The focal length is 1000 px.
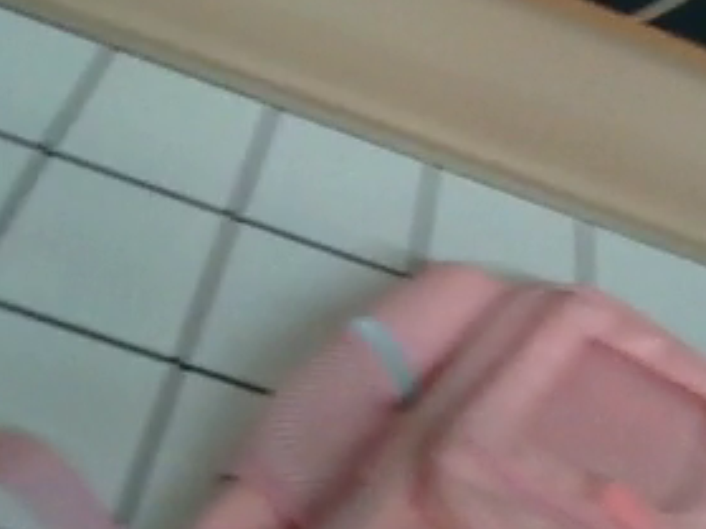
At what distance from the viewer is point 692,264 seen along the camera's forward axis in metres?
0.611

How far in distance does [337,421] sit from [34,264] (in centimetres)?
15.8

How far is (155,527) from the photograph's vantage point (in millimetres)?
390

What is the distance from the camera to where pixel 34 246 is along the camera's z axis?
461 millimetres

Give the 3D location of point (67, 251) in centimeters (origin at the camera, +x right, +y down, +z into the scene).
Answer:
(-13.2, -0.6, 46.6)

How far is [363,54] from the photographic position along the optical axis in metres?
0.595

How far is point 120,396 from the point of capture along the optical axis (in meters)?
0.423

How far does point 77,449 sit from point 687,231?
410 mm

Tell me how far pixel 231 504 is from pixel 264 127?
0.254 meters

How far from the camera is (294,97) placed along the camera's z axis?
0.595 meters

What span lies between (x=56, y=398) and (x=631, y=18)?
14.46 inches

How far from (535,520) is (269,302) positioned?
0.566ft

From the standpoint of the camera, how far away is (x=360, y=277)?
51.4 centimetres

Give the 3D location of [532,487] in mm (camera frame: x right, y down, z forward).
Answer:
(69, 86, 385)

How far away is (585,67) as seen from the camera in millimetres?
580

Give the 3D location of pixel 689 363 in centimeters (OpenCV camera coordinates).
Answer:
(15.5, 4.5, 45.6)

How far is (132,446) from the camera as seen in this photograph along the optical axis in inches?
16.12

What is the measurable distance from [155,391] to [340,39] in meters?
0.258

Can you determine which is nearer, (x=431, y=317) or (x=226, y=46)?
(x=431, y=317)
